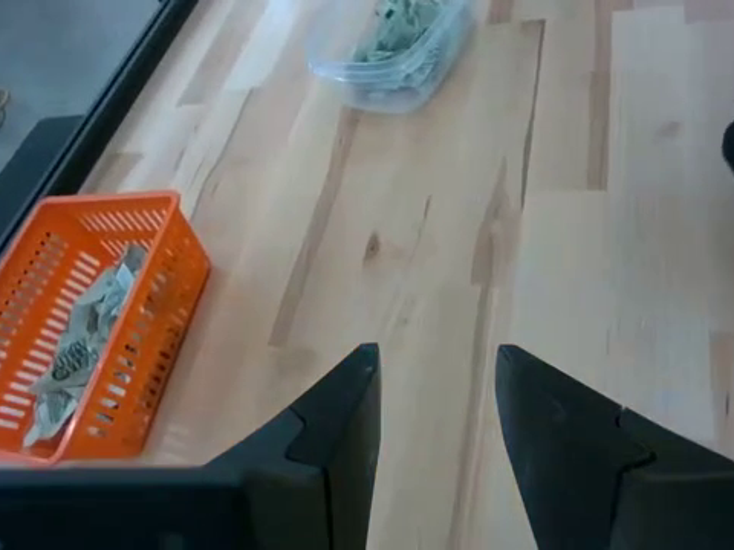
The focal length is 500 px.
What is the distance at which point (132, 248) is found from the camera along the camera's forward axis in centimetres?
32.7

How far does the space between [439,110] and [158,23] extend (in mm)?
328

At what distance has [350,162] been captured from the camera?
33.5 centimetres

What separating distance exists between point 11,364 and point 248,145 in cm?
20.8

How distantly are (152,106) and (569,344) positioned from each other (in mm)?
406

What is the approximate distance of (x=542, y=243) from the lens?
0.258 m

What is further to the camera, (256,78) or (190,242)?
(256,78)

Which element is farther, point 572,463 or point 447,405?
point 447,405

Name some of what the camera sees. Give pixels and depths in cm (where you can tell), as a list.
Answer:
- clear tub [390,45]
- basket [54,344]: 32.0 cm

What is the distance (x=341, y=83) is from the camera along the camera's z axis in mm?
383

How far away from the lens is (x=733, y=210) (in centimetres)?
23.2

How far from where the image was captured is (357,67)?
311 millimetres

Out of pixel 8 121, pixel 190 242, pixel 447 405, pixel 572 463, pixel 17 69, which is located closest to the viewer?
pixel 572 463

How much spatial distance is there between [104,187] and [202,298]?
16.8 cm

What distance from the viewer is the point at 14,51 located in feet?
8.943

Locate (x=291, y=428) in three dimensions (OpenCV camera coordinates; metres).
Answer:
(-0.010, 0.021, 0.068)

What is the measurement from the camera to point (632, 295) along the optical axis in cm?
22.8

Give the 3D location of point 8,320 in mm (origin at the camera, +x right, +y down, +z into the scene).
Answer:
(-211, 27, 301)
